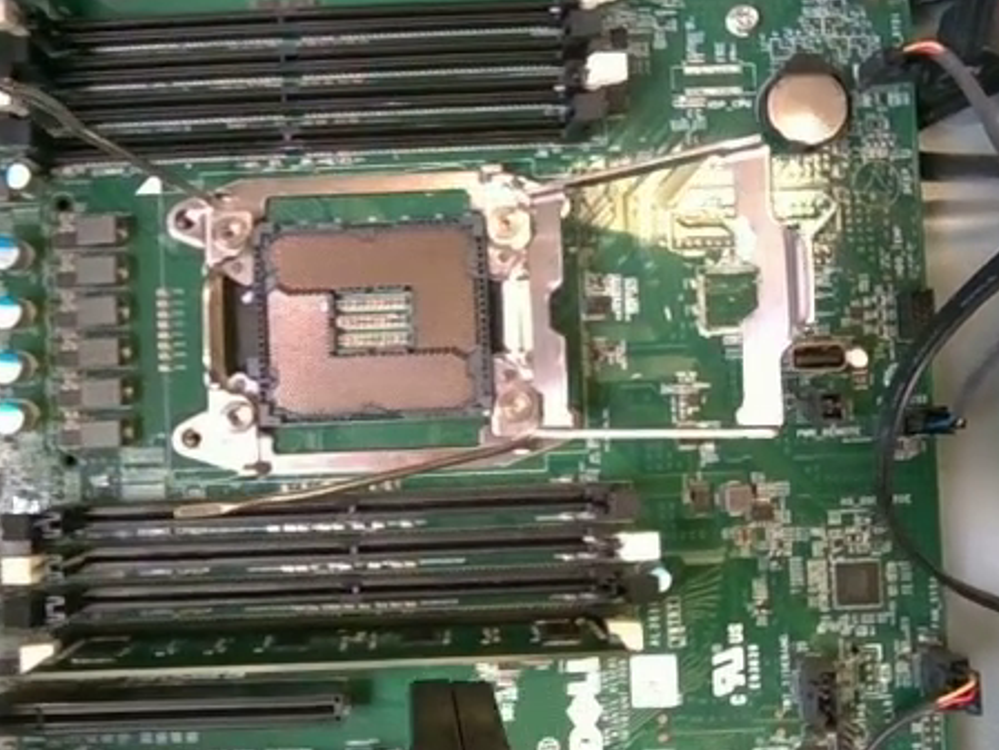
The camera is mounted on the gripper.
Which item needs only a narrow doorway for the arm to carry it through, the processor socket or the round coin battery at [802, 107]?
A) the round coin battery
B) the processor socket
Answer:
A
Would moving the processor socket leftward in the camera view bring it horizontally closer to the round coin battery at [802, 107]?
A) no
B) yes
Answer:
A
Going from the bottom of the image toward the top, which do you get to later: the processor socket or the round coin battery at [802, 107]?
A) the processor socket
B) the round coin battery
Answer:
B
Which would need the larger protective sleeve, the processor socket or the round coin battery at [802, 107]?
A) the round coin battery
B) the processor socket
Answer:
B
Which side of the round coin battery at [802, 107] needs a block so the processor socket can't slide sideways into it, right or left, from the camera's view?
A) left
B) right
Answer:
A
